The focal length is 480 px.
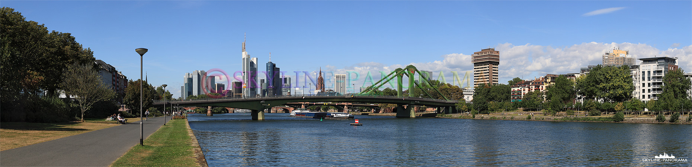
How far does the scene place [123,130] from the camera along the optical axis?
4403 cm

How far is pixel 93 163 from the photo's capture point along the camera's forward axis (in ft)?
64.7

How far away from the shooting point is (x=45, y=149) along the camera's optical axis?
24.0m

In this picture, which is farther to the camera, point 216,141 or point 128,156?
point 216,141

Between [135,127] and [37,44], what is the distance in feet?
60.6

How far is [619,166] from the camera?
29.2 meters

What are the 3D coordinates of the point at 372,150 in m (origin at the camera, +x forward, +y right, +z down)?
(37.59, 2.07, 5.23)

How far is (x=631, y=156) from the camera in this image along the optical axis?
34.7m

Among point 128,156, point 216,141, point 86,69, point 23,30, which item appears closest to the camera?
point 128,156

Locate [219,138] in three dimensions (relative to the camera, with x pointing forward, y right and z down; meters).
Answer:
(48.72, -12.78, 5.54)

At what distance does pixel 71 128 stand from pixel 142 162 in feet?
94.6

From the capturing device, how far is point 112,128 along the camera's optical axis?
45.8 metres

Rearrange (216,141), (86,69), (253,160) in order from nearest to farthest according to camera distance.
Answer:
(253,160), (216,141), (86,69)

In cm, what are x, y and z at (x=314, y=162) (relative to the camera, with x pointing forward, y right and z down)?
(2884, -188, 472)

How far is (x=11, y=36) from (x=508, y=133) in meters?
60.5

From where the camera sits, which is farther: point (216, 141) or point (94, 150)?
point (216, 141)

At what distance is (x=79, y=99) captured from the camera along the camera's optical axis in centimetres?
6888

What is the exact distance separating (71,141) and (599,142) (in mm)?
44862

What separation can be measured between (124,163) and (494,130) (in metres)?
60.1

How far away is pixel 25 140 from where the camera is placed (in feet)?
93.3

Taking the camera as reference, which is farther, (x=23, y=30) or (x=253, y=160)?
(x=23, y=30)

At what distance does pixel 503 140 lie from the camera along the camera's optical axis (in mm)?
50375

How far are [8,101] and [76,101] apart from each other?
106 feet
